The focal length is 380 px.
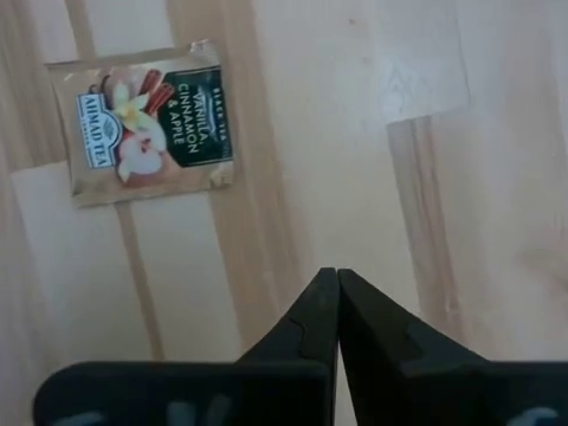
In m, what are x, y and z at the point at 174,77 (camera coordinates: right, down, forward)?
(-0.049, -0.061, 0.175)

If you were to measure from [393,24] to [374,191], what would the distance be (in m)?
0.078

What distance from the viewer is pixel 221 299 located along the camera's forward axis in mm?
184

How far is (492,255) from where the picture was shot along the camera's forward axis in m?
0.184

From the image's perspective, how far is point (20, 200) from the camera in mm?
181

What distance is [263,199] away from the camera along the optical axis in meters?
0.181

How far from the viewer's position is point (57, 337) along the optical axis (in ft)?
0.607

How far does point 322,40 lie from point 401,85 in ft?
0.139

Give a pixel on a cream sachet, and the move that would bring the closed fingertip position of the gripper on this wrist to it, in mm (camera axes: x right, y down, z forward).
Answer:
(149,121), offset (-75, -60, 67)

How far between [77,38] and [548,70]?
0.723 ft

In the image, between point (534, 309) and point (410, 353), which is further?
point (534, 309)

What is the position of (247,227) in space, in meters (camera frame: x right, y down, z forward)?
(-0.017, 0.007, 0.182)

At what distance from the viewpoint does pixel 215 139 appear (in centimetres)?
17.8

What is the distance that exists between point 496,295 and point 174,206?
0.531 ft

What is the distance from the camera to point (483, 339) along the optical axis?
0.612ft

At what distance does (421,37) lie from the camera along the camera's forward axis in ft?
0.581

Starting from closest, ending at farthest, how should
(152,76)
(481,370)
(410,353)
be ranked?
(481,370)
(410,353)
(152,76)

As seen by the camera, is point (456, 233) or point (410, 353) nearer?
point (410, 353)
